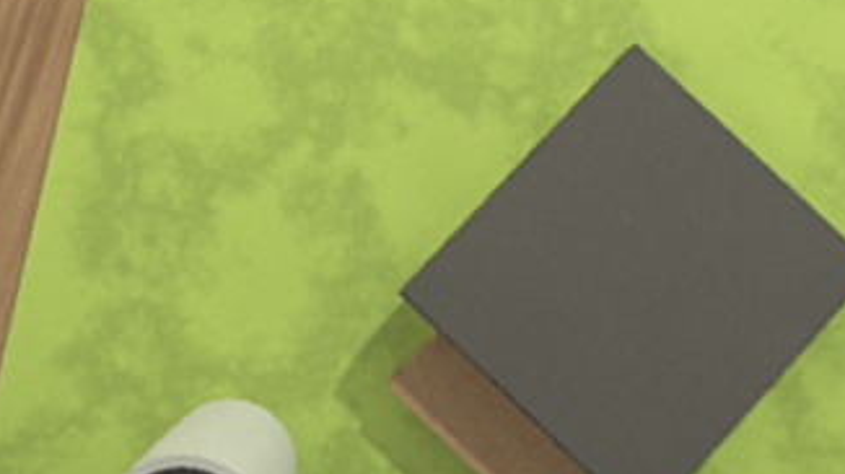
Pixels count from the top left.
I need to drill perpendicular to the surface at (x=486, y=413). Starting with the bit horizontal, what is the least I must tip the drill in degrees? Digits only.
90
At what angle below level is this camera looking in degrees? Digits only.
86
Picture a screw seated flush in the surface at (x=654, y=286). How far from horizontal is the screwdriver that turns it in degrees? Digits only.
81
